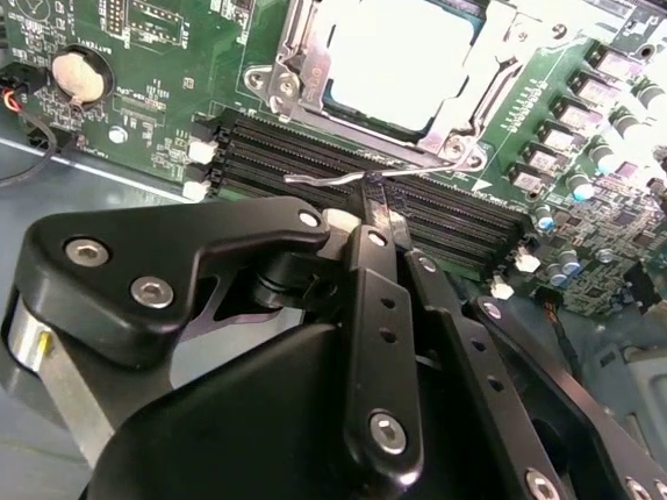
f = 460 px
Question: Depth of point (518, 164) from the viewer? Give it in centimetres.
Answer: About 18.7 centimetres.

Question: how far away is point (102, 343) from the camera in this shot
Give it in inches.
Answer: About 2.7 inches.

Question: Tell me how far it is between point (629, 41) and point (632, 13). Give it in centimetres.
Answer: About 0.9 centimetres.

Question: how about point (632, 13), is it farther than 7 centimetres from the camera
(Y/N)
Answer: Y.

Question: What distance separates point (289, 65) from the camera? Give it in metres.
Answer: About 0.166 metres.

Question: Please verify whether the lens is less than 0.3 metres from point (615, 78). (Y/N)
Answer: Y.

